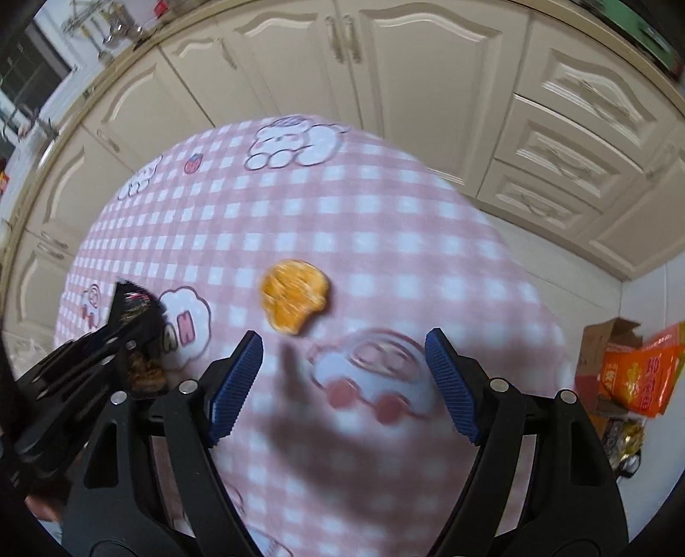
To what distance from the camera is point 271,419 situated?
12.3 cm

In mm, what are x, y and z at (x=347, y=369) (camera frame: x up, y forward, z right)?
(-53, 126, 2)

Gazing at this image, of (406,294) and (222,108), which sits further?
(222,108)

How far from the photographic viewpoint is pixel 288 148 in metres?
0.184

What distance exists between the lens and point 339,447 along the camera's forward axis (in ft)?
0.368

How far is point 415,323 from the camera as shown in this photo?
0.127 metres

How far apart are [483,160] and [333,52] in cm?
50.7

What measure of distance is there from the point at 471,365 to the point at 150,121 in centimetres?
123.5

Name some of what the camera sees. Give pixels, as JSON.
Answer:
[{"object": "cardboard box", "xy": [605, 338]}, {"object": "orange bag", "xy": [642, 377]}]

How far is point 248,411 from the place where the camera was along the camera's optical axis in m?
0.126

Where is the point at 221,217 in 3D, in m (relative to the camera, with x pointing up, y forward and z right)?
(0.033, 0.175, -0.089)

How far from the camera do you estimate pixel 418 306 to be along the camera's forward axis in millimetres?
130

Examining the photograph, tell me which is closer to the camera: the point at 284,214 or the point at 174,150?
the point at 284,214

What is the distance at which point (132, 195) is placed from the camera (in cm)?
22.0

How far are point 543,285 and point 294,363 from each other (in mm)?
964

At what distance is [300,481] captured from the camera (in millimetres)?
107

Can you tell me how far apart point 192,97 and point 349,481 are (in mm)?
1345

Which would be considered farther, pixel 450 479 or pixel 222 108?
pixel 222 108
